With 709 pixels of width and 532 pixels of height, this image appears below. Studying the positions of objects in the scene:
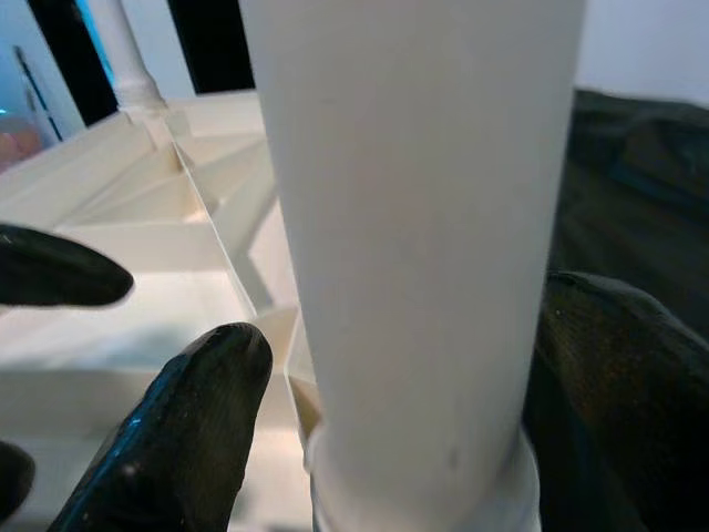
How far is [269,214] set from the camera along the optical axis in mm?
277

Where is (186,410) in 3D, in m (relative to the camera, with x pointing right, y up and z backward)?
(-0.025, -0.022, -0.066)

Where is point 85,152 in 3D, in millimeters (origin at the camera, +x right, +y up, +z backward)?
(-190, 77, -316)

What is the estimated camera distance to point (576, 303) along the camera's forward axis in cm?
7.4

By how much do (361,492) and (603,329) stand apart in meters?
0.045

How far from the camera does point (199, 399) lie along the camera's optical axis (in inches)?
2.72

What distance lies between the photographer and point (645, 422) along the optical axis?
0.211ft

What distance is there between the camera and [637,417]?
6.5 cm

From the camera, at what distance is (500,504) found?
0.067 meters

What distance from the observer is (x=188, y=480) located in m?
0.062

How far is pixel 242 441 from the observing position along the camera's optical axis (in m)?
0.079

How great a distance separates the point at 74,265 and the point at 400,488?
10.7cm

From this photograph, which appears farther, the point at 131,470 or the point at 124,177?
the point at 124,177

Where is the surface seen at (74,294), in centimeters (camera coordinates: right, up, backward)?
(-7.8, -0.9, -12.5)

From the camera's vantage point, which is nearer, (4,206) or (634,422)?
(634,422)

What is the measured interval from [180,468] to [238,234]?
19.4 cm

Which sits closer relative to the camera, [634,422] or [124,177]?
[634,422]

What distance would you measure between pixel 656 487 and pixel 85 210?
284 mm

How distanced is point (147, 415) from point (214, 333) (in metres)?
0.023

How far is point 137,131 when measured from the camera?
0.358 meters

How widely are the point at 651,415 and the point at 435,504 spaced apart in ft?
0.109
